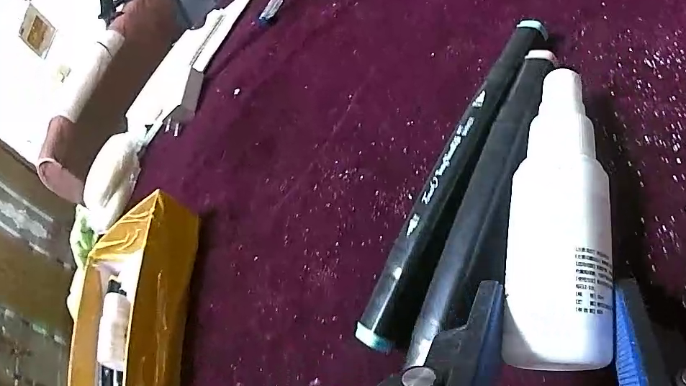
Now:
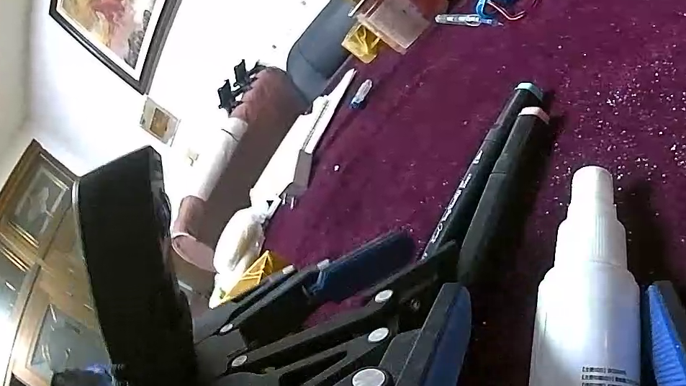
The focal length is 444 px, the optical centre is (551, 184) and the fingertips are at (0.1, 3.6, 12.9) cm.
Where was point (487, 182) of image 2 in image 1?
[492, 131]
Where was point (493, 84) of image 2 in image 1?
[469, 16]
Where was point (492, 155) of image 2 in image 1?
[497, 99]
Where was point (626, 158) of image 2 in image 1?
[681, 128]
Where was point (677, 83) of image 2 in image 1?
out of view
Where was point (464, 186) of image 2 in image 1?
[465, 132]
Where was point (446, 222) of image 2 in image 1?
[443, 175]
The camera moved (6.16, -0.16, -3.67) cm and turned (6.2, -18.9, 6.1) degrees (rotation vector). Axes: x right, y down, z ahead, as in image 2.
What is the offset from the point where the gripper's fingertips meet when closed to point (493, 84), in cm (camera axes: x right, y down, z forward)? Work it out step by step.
Match in image 1: (469, 16)
Lens distortion: small
Without the rotation = (469, 16) rotated by (-6.2, 18.9, -6.1) degrees = (603, 72)
Shift in x = 603 - 493 = 110 px
Pixels from centre = 603 - 551 = 52 px
Depth = (focal length × move right - pixels from centre × move ahead) / shift = (444 × 6.16 - 52 × (-3.67)) / 110 = (2735.04 - (-190.84)) / 110 = 2925.88 / 110 = 26.6 cm
Right of the camera ≈ -3.6 cm
Down from the camera ≈ -6.1 cm
Offset = (right, down, depth) - fingertips = (-3.6, -6.1, 26.6) - (0.1, 3.6, 12.9) = (-3.7, -9.7, 13.7) cm
Is that point where the fingertips would close? no
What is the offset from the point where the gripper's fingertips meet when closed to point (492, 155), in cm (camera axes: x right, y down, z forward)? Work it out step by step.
Match in image 1: (497, 99)
Lens distortion: small
Without the rotation = (497, 99) rotated by (-6.2, 18.9, -6.1) degrees = (638, 146)
Shift in x = 638 - 492 = 146 px
Pixels from centre = 638 - 551 = 87 px
Depth = (focal length × move right - pixels from centre × move ahead) / shift = (444 × 6.16 - 87 × (-3.67)) / 146 = (2735.04 - (-319.29)) / 146 = 3054.33 / 146 = 20.9 cm
Right of the camera = (x - centre x) × depth / focal length = (492 - 551) × 20.9 / 444 = -2.8 cm
Down from the camera = (y - centre y) × depth / focal length = (155 - 184) × 20.9 / 444 = -1.4 cm
Offset = (right, down, depth) - fingertips = (-2.8, -1.4, 20.9) - (0.1, 3.6, 12.9) = (-2.9, -5.0, 8.0) cm
Is that point where the fingertips would close? no
